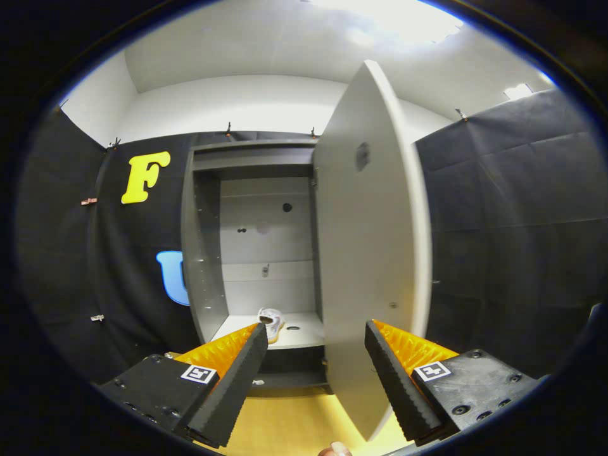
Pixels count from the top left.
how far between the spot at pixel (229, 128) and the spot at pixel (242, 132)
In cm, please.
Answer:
Approximately 8.8cm
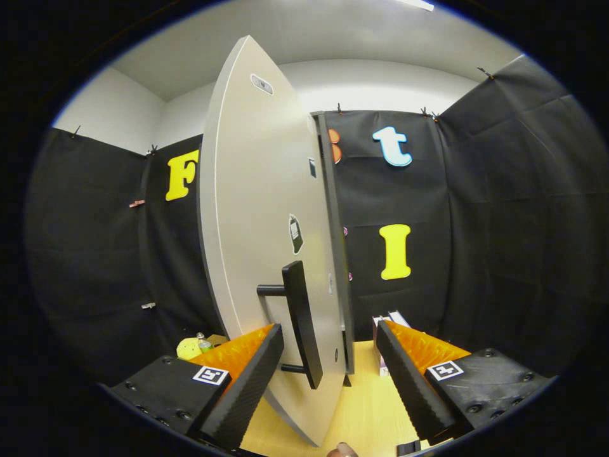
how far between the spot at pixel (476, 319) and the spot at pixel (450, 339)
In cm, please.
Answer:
Approximately 23.8cm
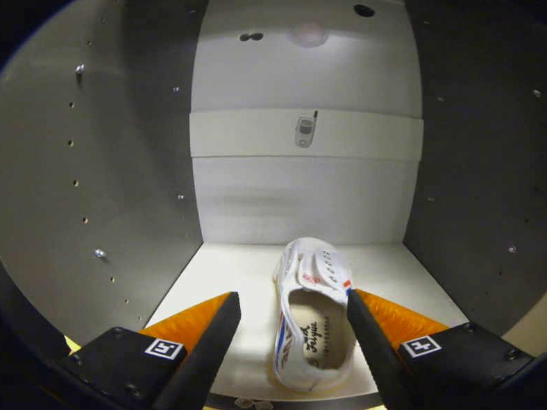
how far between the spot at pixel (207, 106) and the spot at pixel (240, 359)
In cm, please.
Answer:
Approximately 35.3cm
